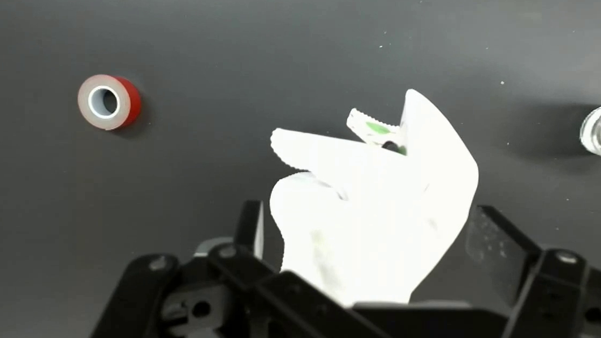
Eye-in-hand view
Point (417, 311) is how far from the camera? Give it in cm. 9 centimeters
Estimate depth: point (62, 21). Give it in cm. 39 centimeters
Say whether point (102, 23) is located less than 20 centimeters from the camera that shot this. no
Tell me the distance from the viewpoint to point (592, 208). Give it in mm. 406 millimeters
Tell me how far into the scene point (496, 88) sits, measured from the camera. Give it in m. 0.38 meters
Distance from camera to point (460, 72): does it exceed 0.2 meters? yes
